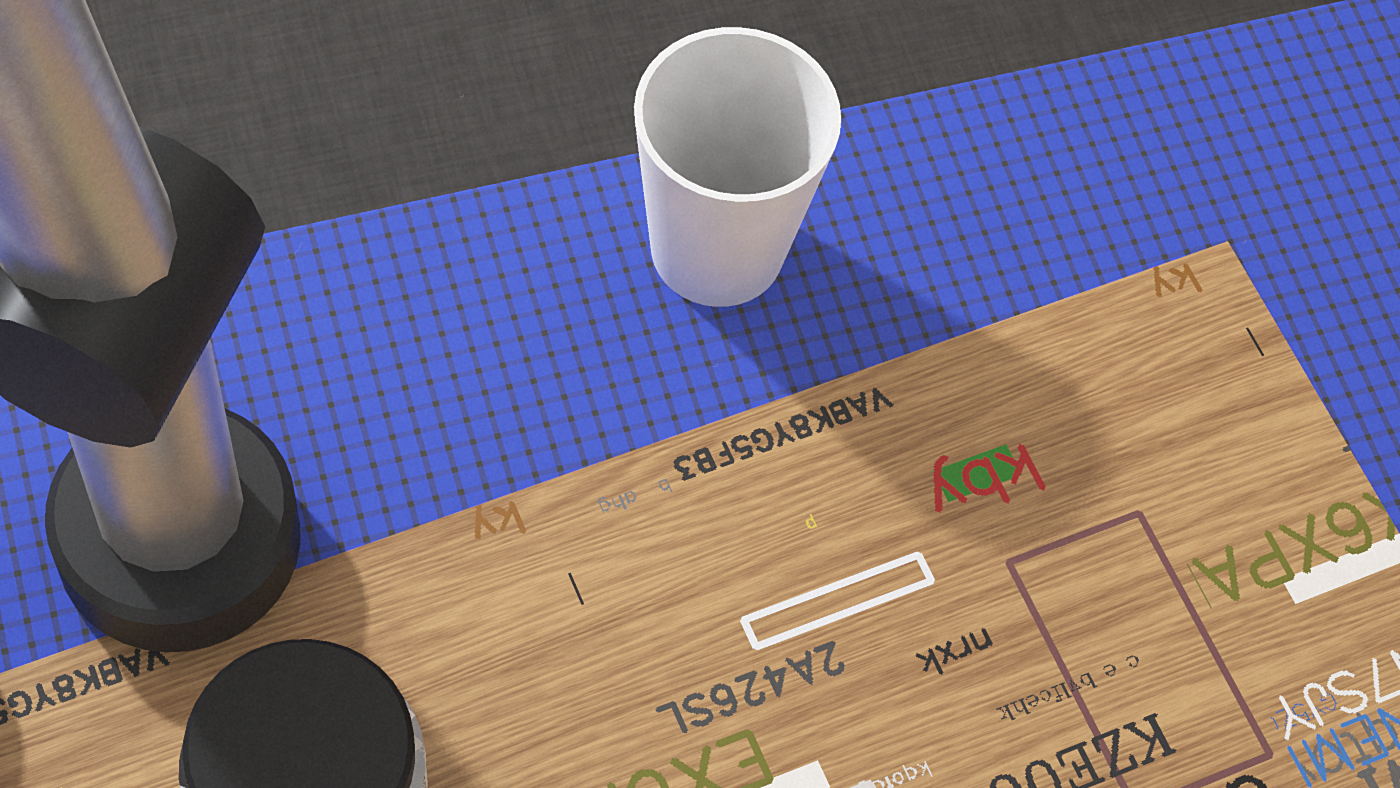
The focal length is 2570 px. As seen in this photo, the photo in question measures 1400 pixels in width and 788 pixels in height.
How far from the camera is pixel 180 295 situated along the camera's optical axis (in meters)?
0.777

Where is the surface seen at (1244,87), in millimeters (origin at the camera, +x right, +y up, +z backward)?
(234, 132, -1108)

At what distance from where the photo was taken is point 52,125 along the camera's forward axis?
27.21 inches

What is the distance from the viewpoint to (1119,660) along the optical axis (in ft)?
3.216

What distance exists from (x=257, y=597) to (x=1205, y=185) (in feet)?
1.417

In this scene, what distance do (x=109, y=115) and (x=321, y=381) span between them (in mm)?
308

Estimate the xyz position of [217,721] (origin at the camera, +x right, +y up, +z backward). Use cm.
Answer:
(-15.4, -10.5, -82.4)

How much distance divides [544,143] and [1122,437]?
89.9 centimetres

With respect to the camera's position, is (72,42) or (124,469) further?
(124,469)

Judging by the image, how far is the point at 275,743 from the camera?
2.698 feet

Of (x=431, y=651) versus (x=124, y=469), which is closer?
(x=124, y=469)

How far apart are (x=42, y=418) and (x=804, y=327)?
33.9 cm

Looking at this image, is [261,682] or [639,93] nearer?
[261,682]

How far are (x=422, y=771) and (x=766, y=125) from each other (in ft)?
1.024

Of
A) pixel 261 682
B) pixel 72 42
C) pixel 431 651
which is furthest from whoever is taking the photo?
pixel 431 651

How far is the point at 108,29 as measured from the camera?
1874mm

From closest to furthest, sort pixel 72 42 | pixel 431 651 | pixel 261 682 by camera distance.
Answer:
pixel 72 42, pixel 261 682, pixel 431 651

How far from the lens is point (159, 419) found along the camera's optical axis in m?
0.778

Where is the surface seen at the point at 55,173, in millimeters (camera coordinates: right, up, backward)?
(-177, 61, -707)

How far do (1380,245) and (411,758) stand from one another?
1.596 ft

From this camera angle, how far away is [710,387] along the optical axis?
3.355 ft

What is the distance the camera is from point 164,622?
926mm

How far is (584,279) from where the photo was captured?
104.1 cm
